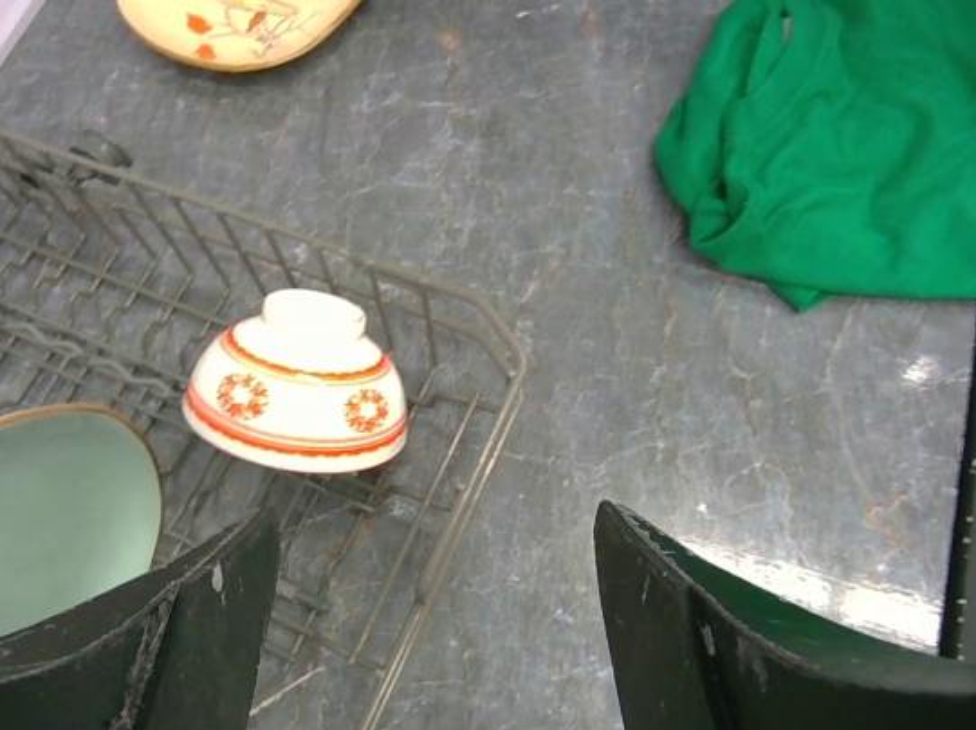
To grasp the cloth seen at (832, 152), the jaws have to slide right.
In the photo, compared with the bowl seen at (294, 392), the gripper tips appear lower.
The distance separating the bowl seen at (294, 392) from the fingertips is 182 mm.
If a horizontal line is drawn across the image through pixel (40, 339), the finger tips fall below it.
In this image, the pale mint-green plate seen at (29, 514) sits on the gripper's left.
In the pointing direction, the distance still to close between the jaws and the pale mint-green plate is 81 mm.
